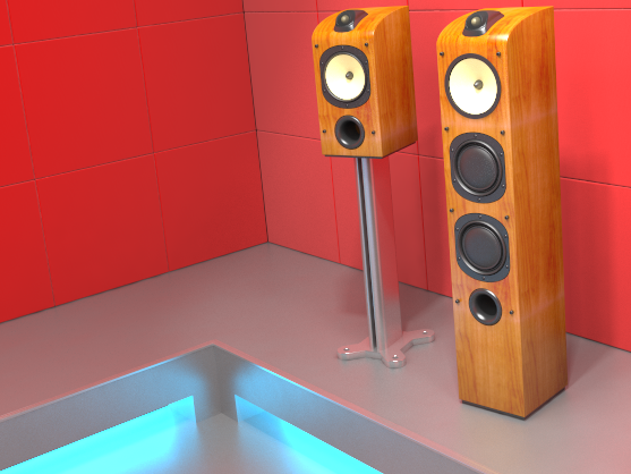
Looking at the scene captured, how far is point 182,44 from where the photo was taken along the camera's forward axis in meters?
3.98

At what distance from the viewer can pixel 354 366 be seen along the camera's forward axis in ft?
10.1

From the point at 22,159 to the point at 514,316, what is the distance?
1.98 meters

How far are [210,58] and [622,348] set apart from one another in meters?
2.01

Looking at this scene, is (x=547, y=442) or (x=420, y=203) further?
(x=420, y=203)

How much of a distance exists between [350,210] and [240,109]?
70 cm

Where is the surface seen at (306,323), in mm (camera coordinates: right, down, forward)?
(-31, 293, 3440)

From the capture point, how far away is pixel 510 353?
261cm

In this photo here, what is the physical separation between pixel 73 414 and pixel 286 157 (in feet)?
4.95

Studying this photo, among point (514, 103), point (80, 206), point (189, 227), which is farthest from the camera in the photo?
point (189, 227)

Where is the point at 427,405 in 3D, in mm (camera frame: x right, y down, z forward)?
(306, 458, 2778)

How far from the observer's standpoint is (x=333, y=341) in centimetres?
327

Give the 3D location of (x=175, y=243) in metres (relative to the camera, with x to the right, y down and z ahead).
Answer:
(-0.58, 0.02, 4.12)

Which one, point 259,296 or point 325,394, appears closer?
point 325,394

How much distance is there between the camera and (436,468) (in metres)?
2.56

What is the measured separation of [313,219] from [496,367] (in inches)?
62.2

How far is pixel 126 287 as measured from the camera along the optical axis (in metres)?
3.99

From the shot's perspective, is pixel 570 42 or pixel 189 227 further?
pixel 189 227

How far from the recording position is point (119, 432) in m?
3.35

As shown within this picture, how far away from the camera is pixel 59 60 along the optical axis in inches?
145

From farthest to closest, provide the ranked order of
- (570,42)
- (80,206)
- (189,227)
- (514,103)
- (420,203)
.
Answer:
(189,227), (80,206), (420,203), (570,42), (514,103)

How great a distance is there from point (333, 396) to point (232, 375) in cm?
52

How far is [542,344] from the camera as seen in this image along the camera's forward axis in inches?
105
